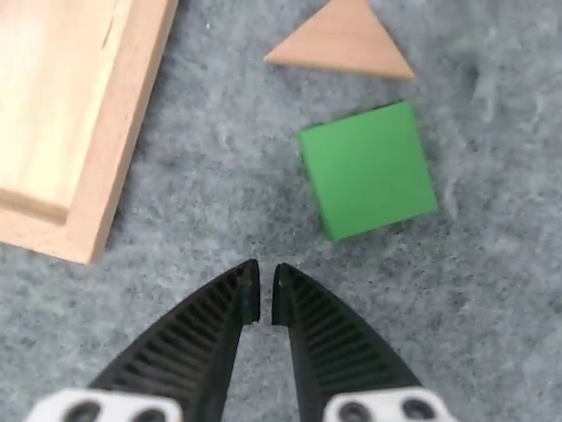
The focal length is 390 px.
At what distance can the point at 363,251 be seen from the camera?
0.134 metres

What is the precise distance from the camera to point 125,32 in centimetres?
11.8

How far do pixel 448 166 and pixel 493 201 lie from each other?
2.0 centimetres

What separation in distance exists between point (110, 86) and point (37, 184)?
38mm

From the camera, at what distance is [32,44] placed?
12.0 cm

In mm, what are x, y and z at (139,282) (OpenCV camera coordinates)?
(-49, 23, 129)

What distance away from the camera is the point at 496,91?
0.133m

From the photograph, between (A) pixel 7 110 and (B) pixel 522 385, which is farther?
(B) pixel 522 385

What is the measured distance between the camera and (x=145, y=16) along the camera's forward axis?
0.119 m

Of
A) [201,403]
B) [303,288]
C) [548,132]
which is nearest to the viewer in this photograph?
[201,403]

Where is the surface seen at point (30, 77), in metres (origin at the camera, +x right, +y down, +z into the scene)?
(-0.080, -0.041, 0.121)

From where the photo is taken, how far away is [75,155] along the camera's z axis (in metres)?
0.123

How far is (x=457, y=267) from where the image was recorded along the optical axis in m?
0.137

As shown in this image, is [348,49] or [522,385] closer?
[348,49]

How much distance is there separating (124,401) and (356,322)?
0.055 metres

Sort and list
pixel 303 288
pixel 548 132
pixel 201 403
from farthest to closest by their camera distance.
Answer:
pixel 548 132, pixel 303 288, pixel 201 403

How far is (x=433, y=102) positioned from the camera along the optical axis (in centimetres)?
13.2

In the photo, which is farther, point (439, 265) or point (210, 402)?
point (439, 265)

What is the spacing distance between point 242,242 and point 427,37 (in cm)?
9.1

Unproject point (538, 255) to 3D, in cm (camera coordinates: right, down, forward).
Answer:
(8.7, 1.5, 14.0)

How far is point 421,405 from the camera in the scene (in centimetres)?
7.5

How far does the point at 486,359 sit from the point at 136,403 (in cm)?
12.0

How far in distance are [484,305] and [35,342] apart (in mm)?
151
